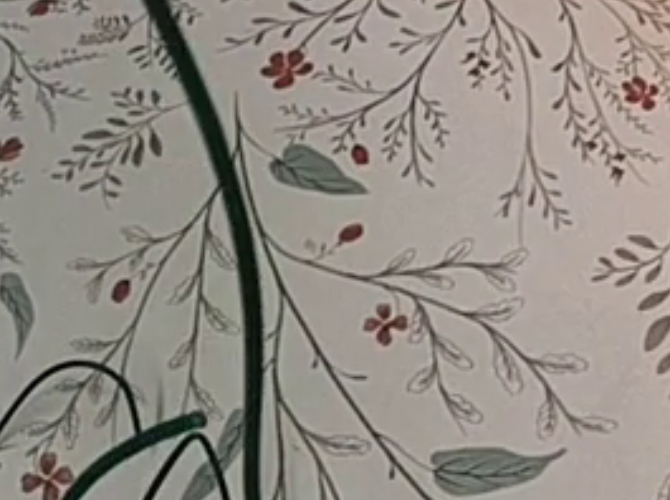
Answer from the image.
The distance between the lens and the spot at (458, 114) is 28.7 cm.
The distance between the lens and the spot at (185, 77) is 29.7 cm.
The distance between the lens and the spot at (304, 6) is 32.4 cm.
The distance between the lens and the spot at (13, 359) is 24.3 cm.
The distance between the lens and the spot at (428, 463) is 21.9 cm.
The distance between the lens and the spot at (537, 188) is 26.7 cm.
